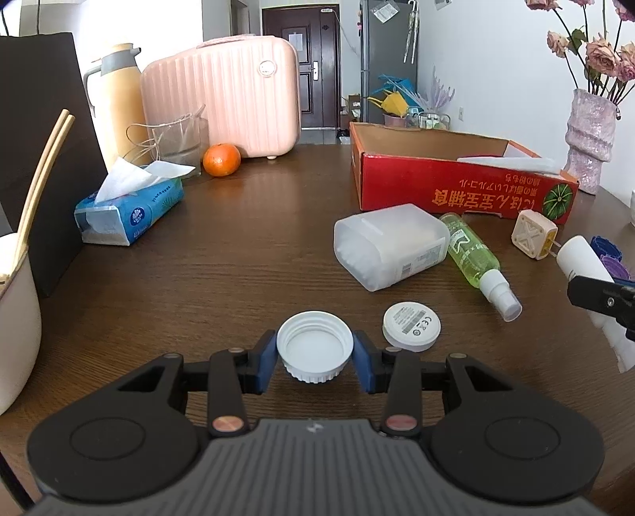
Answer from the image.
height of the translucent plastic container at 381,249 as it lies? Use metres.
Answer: 0.043 metres
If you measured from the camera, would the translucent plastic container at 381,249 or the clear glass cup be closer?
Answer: the translucent plastic container
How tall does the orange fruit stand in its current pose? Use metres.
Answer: 0.052 metres
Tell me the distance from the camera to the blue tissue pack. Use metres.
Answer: 0.283 metres
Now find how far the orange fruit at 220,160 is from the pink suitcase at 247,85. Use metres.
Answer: 0.146 metres
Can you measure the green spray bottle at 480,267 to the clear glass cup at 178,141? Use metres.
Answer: 0.497 metres
